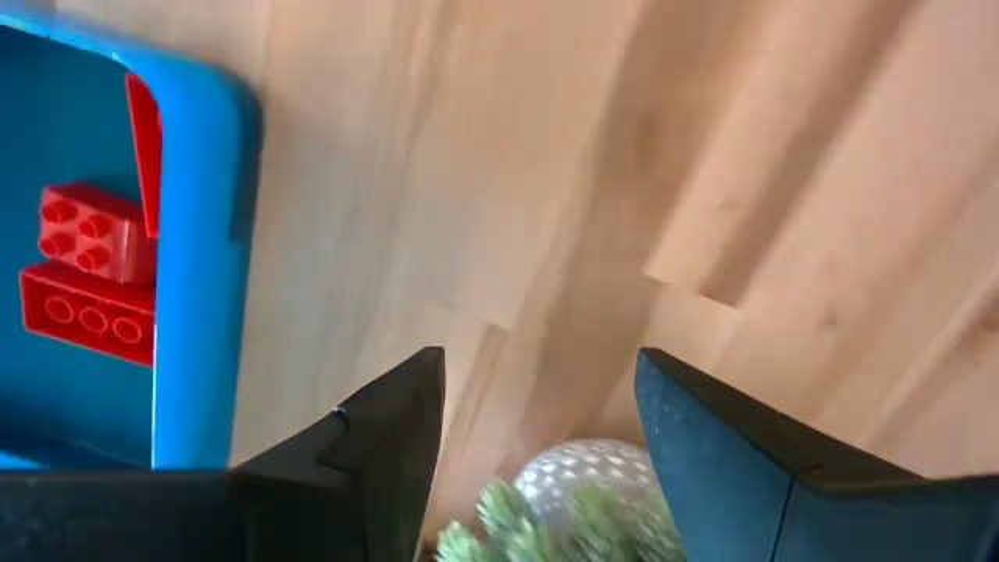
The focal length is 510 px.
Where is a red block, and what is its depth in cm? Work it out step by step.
Location: (91, 236)
Endpoints: (86, 272), (112, 195)
Size in pixels = sqrt((112 - 86)**2 + (272 - 195)**2) = 81 px
Physical size ~ 3.6 cm
Distance from the camera = focal length * physical size / size in pixels = 510 * 3.6 / 81 = 22.7 cm
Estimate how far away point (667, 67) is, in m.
0.19
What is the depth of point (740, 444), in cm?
7.0
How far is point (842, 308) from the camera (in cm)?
21.6
